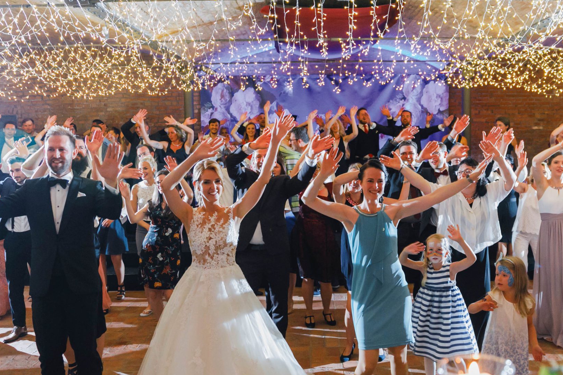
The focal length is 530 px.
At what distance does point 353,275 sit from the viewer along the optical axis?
3.15 m

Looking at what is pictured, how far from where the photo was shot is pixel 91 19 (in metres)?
7.83

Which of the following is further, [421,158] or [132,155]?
[132,155]

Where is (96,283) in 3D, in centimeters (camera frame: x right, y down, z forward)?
(-108, 57, 318)

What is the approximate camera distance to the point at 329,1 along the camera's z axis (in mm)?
7567

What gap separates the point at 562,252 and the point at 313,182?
102 inches

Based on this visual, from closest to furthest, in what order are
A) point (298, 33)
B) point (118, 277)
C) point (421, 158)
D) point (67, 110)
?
point (421, 158)
point (118, 277)
point (298, 33)
point (67, 110)

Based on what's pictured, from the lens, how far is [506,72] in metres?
9.73

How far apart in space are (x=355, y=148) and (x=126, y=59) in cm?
485

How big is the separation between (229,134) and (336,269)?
503 centimetres

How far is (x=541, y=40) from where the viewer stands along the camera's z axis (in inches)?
289

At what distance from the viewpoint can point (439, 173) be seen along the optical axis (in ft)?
16.6

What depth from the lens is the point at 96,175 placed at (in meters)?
3.23

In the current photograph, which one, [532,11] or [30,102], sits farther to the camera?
[30,102]

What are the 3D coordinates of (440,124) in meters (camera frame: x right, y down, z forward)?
(3.01, -1.19, 9.88)

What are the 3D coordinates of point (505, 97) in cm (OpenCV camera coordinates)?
(433, -174, 1001)

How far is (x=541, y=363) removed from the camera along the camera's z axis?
3783 mm

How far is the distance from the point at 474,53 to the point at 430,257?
6225 mm

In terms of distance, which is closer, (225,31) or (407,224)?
(407,224)

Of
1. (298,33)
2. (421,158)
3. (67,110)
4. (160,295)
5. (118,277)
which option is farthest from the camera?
(67,110)

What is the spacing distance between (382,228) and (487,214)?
1.64m

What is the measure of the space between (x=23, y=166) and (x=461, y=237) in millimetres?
3254

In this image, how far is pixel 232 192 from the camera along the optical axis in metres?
4.62
